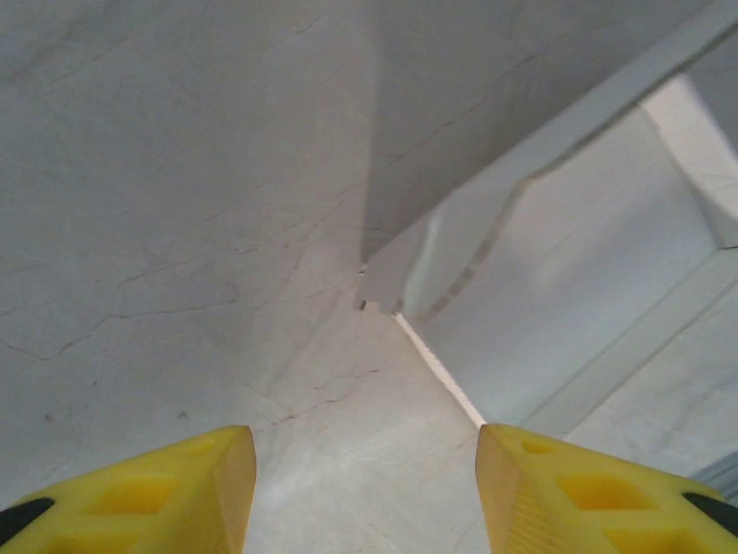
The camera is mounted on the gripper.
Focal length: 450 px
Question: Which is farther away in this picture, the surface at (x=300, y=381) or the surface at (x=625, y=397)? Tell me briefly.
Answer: That's the surface at (x=625, y=397).

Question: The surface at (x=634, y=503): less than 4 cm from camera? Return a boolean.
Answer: false

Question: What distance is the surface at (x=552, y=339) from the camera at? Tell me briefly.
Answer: I'd estimate 26.4 cm.

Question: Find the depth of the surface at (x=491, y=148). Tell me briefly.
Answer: 25.1 cm, roughly.

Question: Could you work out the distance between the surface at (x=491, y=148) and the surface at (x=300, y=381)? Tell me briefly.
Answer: That's roughly 16.4 cm.

